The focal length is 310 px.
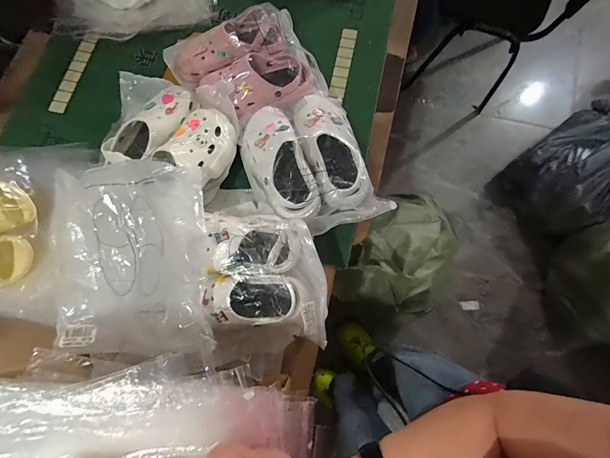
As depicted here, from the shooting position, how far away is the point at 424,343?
1458 millimetres

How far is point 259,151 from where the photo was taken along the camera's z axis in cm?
65.0

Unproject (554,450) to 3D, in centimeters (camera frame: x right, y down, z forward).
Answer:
(20.4, 18.1, 25.3)

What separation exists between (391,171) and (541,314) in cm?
92.9

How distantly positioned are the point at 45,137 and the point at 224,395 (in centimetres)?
79.7

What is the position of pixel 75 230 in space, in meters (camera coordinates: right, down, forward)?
(-0.439, 0.002, 0.592)

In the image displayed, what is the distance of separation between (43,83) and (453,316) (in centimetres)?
167.1

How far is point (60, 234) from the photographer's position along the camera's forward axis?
0.596 meters

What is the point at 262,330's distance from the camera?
0.625 m

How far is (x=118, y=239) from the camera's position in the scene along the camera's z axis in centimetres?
60.1

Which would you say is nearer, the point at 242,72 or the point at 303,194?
the point at 303,194

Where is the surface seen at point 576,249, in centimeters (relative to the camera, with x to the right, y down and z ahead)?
(105.5, 7.9, 120.3)

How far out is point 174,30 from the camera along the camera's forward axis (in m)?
0.842

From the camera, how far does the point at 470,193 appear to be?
1.550m

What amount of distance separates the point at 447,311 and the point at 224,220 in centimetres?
119.8

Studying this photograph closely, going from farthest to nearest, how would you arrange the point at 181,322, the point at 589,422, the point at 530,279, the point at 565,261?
1. the point at 530,279
2. the point at 565,261
3. the point at 181,322
4. the point at 589,422

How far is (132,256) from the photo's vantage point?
1.994 feet

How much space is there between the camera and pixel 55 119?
0.778 meters

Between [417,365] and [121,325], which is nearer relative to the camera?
[121,325]

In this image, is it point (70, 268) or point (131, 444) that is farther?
point (70, 268)

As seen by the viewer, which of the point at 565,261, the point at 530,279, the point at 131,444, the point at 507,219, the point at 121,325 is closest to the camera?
the point at 131,444

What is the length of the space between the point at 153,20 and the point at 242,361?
3.006 feet

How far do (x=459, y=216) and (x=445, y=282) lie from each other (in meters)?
0.342
